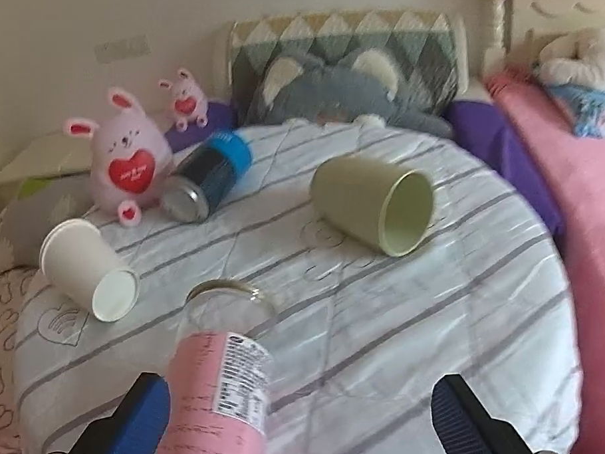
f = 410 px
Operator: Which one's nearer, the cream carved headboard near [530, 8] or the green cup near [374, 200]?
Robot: green cup
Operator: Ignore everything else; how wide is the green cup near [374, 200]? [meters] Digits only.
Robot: 0.071
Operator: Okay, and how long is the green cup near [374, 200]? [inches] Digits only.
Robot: 4.6
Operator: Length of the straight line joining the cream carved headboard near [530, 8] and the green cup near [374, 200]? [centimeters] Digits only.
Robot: 116.4
